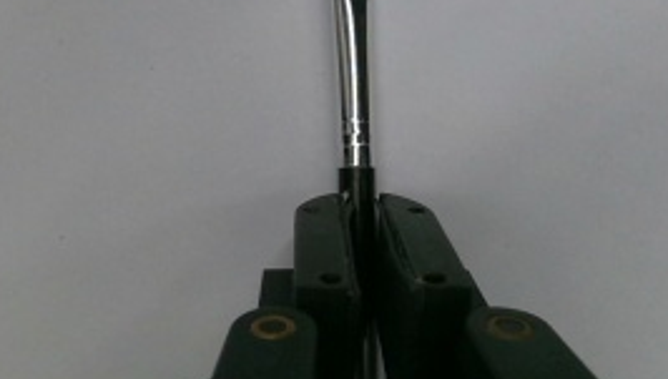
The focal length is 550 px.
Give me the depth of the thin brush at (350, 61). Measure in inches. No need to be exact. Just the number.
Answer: 4
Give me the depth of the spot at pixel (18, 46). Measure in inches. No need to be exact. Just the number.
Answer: 4
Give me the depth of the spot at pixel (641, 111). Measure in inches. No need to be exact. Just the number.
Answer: 5
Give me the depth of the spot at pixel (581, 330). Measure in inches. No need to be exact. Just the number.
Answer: 4
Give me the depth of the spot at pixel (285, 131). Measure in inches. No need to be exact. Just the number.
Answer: 4
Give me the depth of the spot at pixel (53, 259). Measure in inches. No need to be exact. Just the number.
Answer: 4
